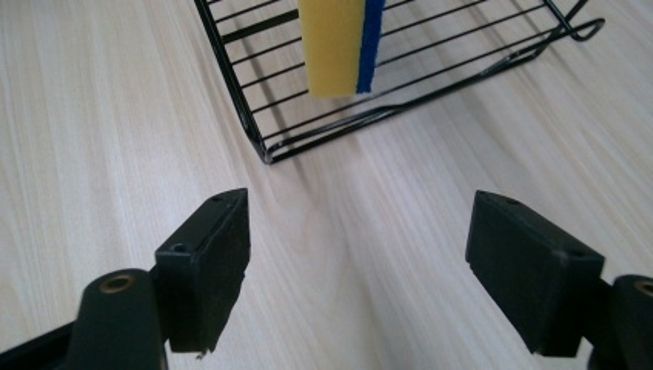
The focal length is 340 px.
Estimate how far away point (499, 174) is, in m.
0.203
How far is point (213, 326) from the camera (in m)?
0.075
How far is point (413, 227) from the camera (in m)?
0.194
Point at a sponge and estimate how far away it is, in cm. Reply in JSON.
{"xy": [341, 22], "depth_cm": 13.0}
